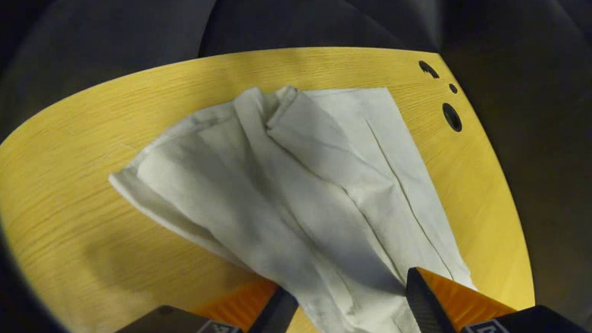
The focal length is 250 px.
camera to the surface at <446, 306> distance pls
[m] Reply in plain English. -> The distance between the lens and the surface at <446, 306> is 0.074 m.
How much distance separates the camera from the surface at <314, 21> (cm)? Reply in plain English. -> The surface at <314, 21> appears at a camera distance of 38.9 cm.
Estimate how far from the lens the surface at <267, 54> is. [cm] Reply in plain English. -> Measured from the camera, the surface at <267, 54> is 19.4 cm away.
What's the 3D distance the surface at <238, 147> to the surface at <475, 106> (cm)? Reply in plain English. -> The surface at <238, 147> and the surface at <475, 106> sit about 49.5 cm from each other.
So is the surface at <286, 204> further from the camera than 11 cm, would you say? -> Yes.
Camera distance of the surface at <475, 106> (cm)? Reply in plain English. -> The z-distance from the camera to the surface at <475, 106> is 39.4 cm.
